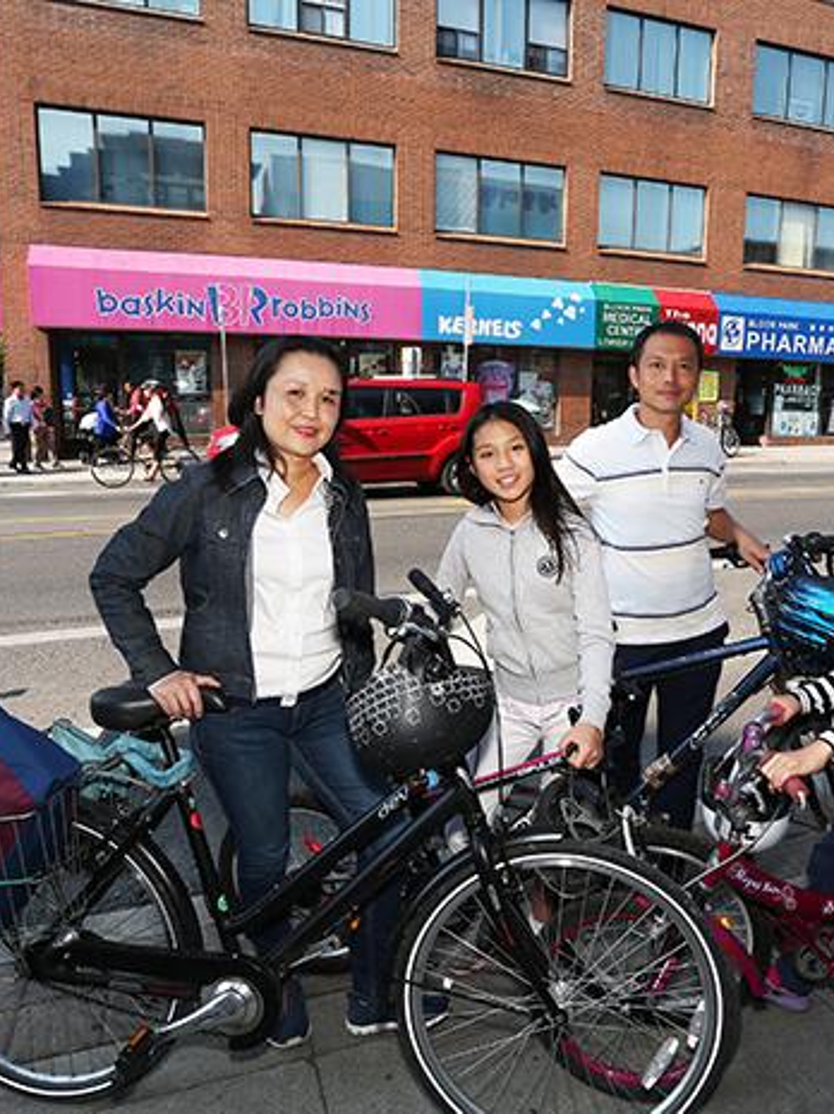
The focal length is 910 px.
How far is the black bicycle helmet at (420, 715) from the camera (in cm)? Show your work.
Edge pixels: (347, 722), (491, 722)
Real size ~ 33.7 cm
Size in pixels = 491 - 347 = 144 px
Distance from the camera = focal length * real size / size in pixels = 910 * 33.7 / 144 = 213.0 cm
